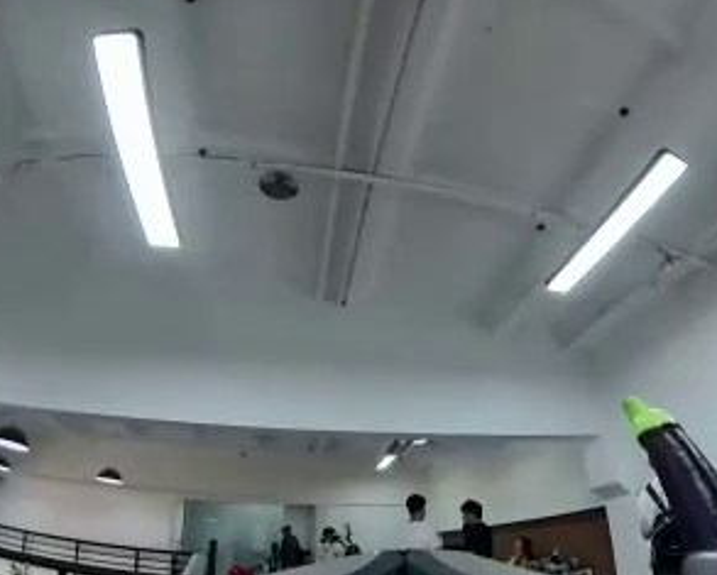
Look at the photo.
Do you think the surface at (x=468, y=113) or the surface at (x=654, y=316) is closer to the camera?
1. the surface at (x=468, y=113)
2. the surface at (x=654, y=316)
1.
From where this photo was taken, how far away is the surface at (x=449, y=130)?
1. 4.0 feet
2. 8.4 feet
2.
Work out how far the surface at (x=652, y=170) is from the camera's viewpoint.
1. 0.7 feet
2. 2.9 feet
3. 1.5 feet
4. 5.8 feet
4.
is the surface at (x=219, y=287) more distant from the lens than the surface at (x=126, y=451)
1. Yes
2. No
2.
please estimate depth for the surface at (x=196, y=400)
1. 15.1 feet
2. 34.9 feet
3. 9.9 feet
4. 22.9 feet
3.
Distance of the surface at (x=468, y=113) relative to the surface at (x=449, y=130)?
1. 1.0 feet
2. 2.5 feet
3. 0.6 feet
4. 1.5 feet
3.
